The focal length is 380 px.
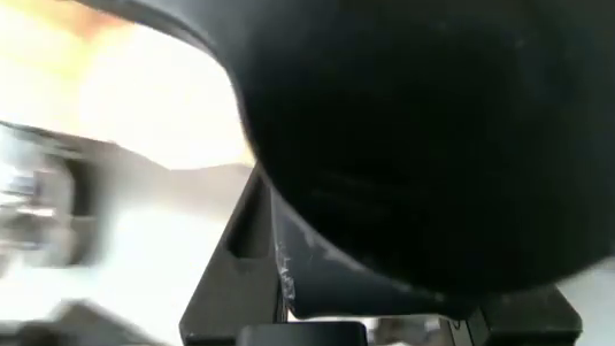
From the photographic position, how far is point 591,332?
2.835 ft

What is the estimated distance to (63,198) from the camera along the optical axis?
1.762 metres

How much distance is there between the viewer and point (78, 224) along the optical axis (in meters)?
1.842

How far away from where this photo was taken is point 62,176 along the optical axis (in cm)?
176.1

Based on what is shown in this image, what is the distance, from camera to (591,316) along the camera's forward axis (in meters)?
0.868

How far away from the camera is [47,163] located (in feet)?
5.957

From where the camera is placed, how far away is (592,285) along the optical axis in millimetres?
877

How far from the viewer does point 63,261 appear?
1.778 m

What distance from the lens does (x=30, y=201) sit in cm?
181.3
